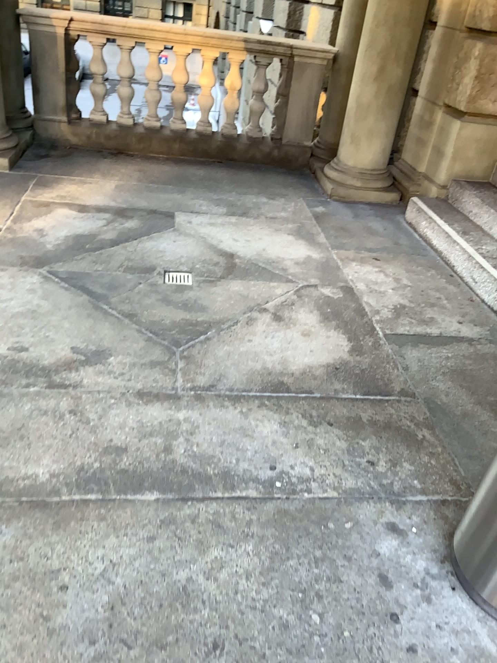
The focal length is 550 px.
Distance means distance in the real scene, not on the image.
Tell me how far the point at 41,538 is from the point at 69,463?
0.27 meters

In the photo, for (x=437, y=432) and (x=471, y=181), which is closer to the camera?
(x=437, y=432)

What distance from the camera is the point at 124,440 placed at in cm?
186

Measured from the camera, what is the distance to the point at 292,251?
3422 mm

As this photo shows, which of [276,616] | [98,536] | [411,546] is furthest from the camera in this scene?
[411,546]

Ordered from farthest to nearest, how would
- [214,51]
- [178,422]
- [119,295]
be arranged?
[214,51]
[119,295]
[178,422]

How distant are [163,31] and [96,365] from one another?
334 cm

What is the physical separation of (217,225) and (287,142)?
164 centimetres

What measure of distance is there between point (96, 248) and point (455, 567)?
2.41m

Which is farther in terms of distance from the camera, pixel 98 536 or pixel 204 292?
pixel 204 292

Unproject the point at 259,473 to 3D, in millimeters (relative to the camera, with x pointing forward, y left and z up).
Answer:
(1805, -37, -489)

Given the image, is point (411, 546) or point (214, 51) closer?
point (411, 546)

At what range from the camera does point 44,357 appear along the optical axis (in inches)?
86.0

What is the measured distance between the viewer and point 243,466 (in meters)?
1.83

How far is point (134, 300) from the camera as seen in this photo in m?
2.67

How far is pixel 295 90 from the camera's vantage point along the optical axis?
471cm

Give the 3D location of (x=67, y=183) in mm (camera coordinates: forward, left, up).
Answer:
(4004, 1307, 1018)

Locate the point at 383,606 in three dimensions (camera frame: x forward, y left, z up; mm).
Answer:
(1459, -358, -744)

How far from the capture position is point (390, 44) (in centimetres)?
394

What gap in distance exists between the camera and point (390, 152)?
15.1 feet

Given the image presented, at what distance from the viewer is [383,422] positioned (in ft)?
6.90

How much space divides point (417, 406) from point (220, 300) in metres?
1.09

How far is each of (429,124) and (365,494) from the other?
3432 millimetres
